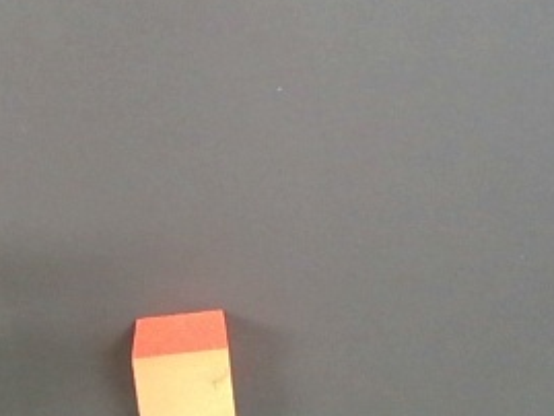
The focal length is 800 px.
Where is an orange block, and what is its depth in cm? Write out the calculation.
Location: (182, 377)
Endpoints: (134, 384), (230, 373)
Apparent size = sqrt((230 - 134)^2 + (384 - 373)^2) = 97 px
Physical size ≈ 6.1 cm
Depth = focal length * physical size / apparent size = 800 * 6.1 / 97 = 50.3 cm
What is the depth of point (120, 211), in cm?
53.9
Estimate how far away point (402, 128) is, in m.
0.524
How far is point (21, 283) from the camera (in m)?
0.552
